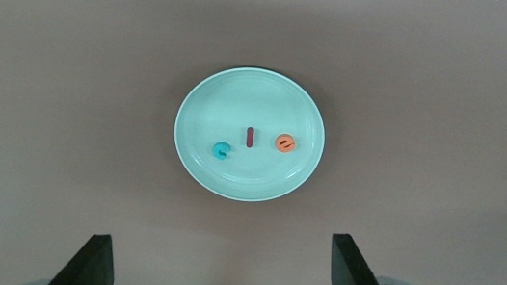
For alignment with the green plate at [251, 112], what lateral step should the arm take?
0.6 in to the right

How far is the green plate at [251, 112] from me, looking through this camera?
19.6 in

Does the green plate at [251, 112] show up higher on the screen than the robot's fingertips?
yes

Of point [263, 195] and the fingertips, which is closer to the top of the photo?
point [263, 195]

